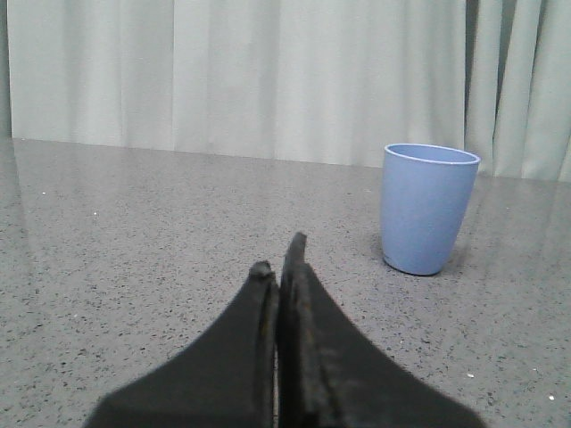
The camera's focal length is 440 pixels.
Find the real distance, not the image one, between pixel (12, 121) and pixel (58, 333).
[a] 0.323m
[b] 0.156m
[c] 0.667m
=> [c] 0.667m
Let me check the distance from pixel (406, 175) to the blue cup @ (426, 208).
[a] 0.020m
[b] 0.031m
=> [b] 0.031m
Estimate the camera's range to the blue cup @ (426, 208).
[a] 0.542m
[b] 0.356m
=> [b] 0.356m
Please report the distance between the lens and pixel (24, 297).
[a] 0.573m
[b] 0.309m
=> [b] 0.309m
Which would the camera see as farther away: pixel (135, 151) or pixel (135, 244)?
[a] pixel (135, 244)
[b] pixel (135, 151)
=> [b] pixel (135, 151)
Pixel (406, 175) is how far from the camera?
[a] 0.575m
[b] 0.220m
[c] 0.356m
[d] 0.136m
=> [c] 0.356m
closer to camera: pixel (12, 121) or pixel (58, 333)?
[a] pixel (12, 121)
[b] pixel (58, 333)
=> [b] pixel (58, 333)
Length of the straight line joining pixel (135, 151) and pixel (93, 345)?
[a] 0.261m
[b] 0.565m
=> [b] 0.565m
